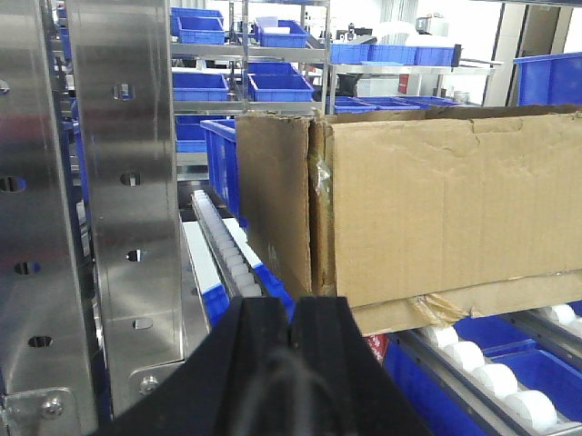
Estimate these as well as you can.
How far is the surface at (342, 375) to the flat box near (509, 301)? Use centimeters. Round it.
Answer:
41 centimetres
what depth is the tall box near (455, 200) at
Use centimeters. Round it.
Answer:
38 centimetres
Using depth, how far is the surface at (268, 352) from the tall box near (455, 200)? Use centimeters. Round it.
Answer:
33 centimetres
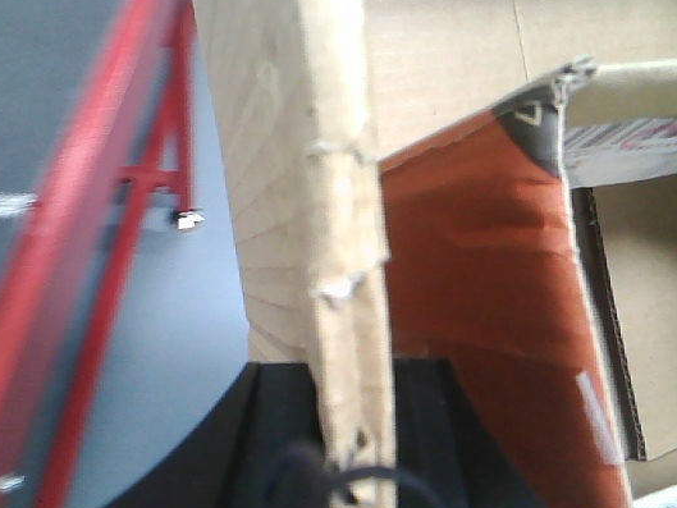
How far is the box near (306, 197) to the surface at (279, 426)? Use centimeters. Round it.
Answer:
3 centimetres
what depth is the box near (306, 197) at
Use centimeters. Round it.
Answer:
9 centimetres
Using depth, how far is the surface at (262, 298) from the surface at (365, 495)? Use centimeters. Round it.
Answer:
9 centimetres
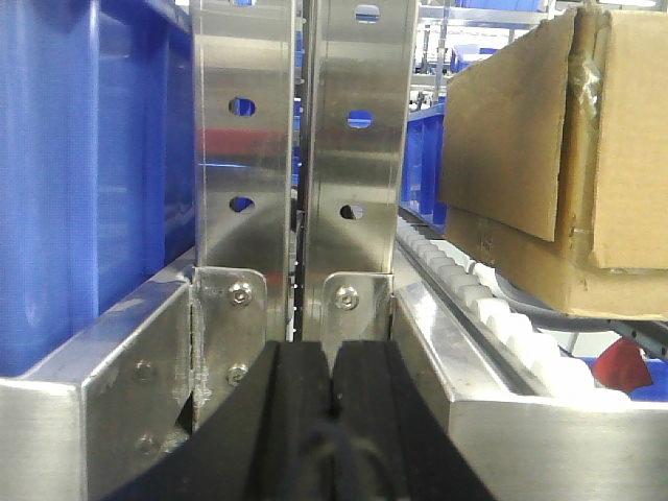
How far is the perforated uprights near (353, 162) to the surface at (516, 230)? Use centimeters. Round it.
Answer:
19 centimetres
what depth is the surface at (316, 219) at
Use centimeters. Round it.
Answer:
27 centimetres
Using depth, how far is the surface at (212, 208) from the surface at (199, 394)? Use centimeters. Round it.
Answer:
11 centimetres
